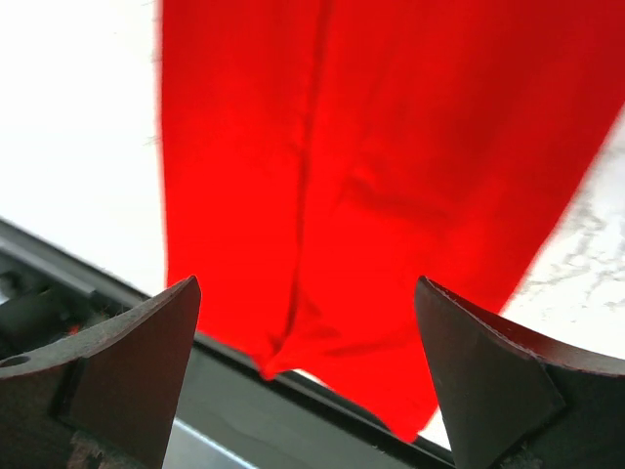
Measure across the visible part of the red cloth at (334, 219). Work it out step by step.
True span ≈ 26.0 cm
Endpoints: (167, 219), (557, 219)
Span in pixels = 557 - 167 = 390 px
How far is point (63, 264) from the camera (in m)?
0.392
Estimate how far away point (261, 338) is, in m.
0.306
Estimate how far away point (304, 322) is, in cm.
28.1
